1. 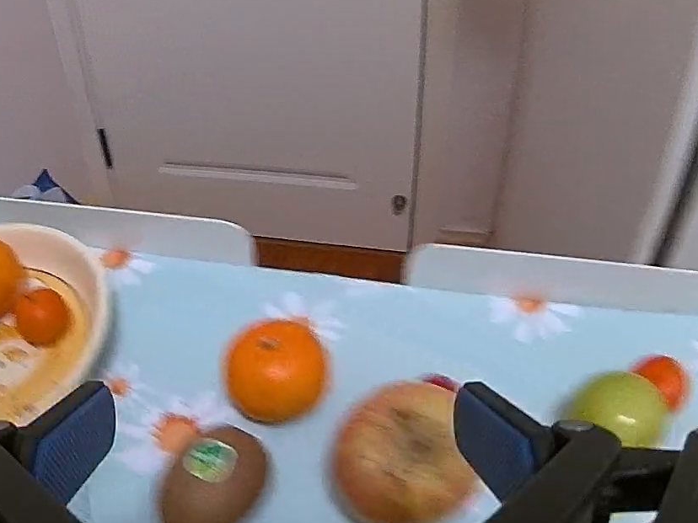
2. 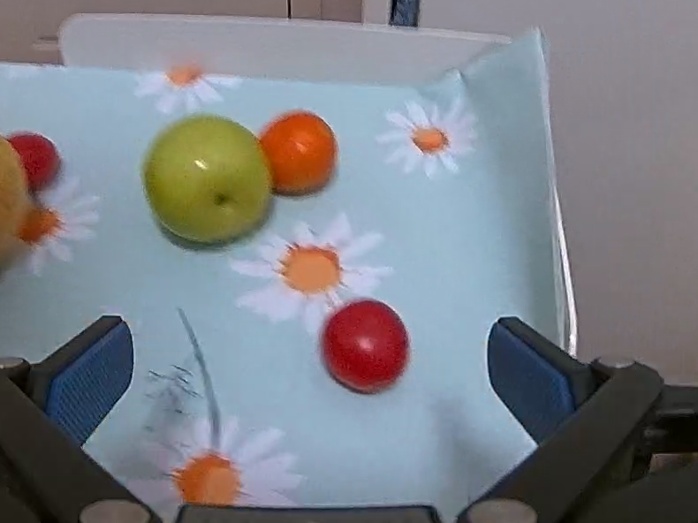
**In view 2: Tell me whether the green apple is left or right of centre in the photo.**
Left

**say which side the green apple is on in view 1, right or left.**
Right

